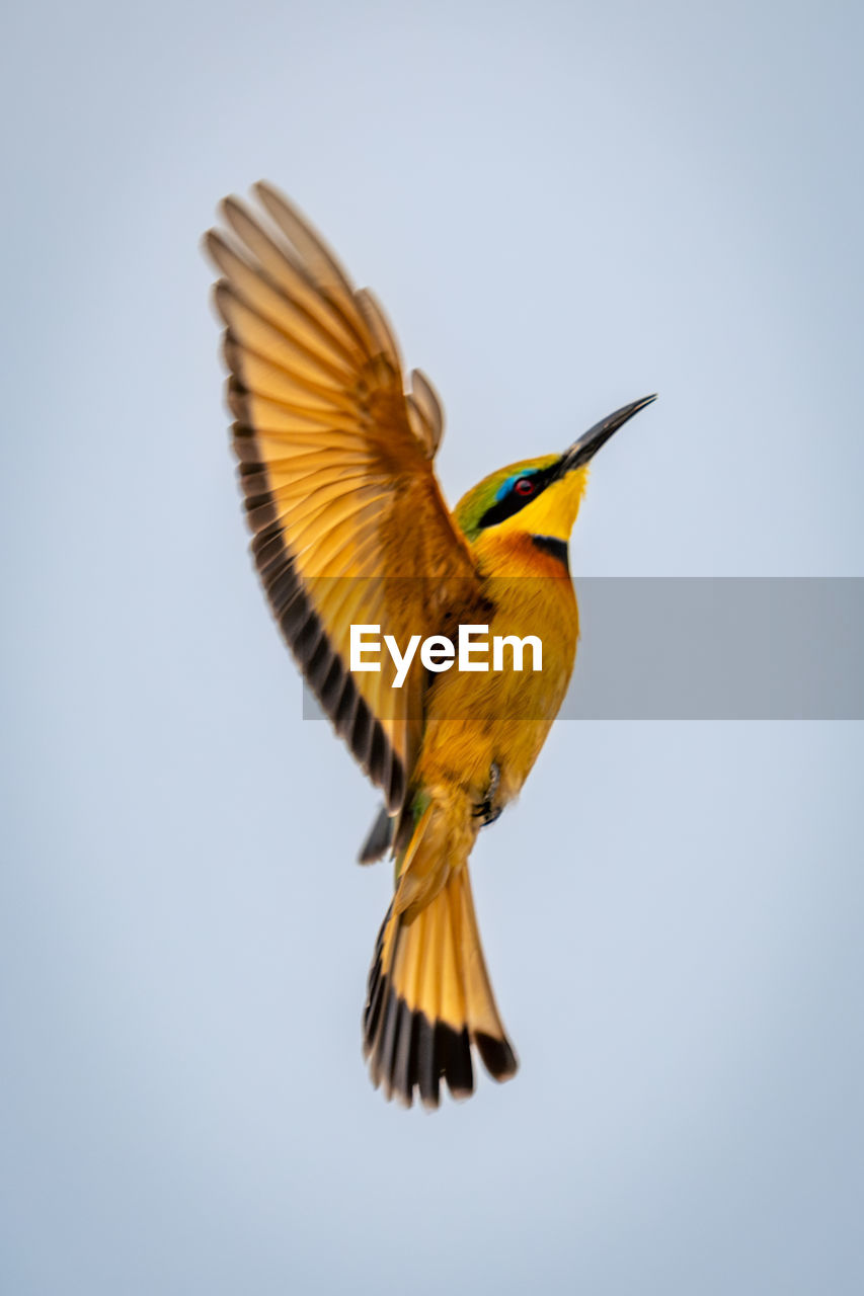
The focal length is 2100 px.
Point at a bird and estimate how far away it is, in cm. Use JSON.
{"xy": [398, 583], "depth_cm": 43.3}
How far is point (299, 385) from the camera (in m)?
0.42
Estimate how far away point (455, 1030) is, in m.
0.50
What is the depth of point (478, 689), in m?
0.45
